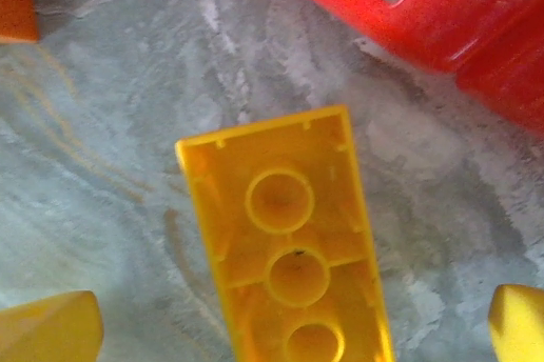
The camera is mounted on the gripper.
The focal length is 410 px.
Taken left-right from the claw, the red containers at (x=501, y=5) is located 2.7 cm to the right.
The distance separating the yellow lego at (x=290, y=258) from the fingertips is 1.3 cm.
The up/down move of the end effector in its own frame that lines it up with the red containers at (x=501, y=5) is 6.6 cm up.
